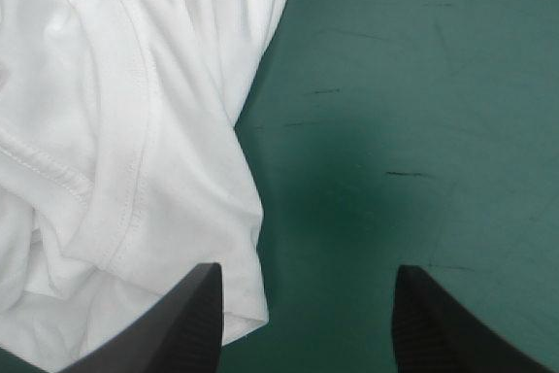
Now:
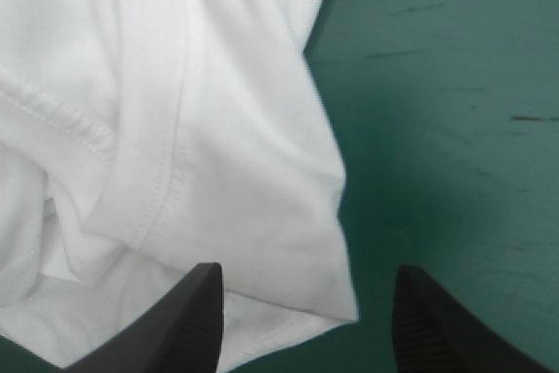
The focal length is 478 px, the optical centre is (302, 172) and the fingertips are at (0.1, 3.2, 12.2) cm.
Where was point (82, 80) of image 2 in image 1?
[69, 143]
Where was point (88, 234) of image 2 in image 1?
[66, 258]
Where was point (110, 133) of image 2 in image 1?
[87, 182]
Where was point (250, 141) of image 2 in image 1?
[192, 189]
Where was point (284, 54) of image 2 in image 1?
[219, 128]
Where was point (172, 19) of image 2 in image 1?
[138, 100]
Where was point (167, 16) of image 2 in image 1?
[134, 98]
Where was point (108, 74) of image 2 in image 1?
[88, 139]
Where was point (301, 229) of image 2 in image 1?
[228, 254]
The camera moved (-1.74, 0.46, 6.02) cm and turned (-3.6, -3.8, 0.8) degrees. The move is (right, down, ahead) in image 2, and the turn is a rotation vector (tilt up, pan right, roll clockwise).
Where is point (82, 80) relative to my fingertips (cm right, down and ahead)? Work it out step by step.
Match in image 1: (69, 143)
Lens distortion: small
Corrected for the turn = (69, 143) rotated by (3.6, 3.8, -0.8) degrees = (105, 117)
Parallax in y = 117 − 80 = 37 px
Pixels from centre = 117 − 172 = -55 px
Depth = (focal length × move down − pixels from centre × move ahead) / parallax = (478 × 0.46 − (-55) × 6.02) / 37 = (219.88 − (-331.1)) / 37 = 550.98 / 37 = 14.9 cm
Right of the camera = (x − centre x) × depth / focal length = (82 − 302) × 14.9 / 478 = -6.9 cm
Down from the camera = (y − centre y) × depth / focal length = (80 − 172) × 14.9 / 478 = -2.9 cm
From the fingertips = (right, down, depth) − fingertips = (-6.9, -2.9, 14.9) − (0.1, 3.2, 12.2) = (-7.0, -6.1, 2.7) cm
Between the fingers? no
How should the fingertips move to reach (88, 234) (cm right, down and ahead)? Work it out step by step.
Match in image 1: (66, 258)
Lens distortion: small
Corrected for the turn = (66, 258) rotated by (3.6, 3.8, -0.8) degrees = (107, 228)
Parallax in x = 107 − 88 = 19 px
Pixels from centre = 107 − 302 = -195 px
Depth = (focal length × move right − pixels from centre × move ahead) / parallax = (478 × (-1.74) − (-195) × 6.02) / 19 = (-831.72 − (-1173.9)) / 19 = 342.18 / 19 = 18.0 cm
Right of the camera = (x − centre x) × depth / focal length = (88 − 302) × 18.0 / 478 = -8.1 cm
Down from the camera = (y − centre y) × depth / focal length = (234 − 172) × 18.0 / 478 = 2.3 cm
From the fingertips = (right, down, depth) − fingertips = (-8.1, 2.3, 18.0) − (0.1, 3.2, 12.2) = (-8.2, -0.9, 5.8) cm
Between the fingers? no
